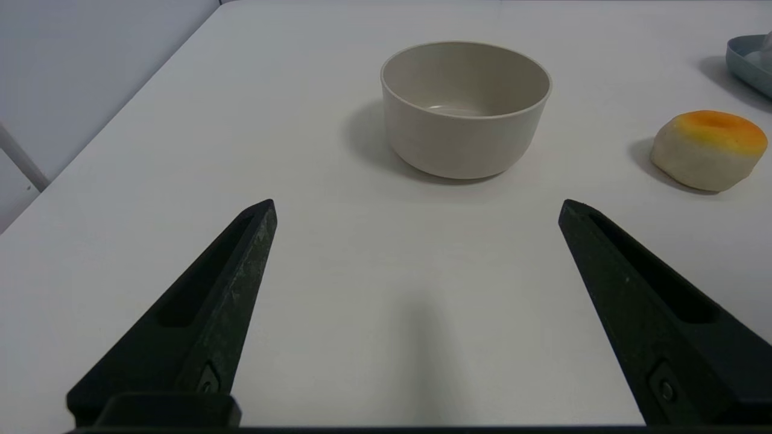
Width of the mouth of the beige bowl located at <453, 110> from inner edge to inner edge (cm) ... 10.2
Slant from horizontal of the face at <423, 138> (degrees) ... 86
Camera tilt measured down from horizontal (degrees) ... 45
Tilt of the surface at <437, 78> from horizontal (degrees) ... 78
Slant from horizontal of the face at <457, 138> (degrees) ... 87
